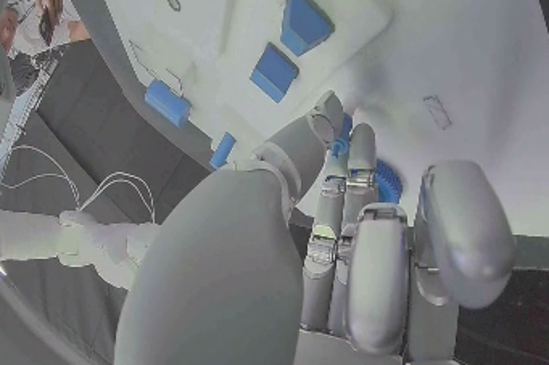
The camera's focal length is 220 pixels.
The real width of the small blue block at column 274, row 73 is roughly 20 mm.
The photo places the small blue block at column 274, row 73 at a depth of 112 mm.
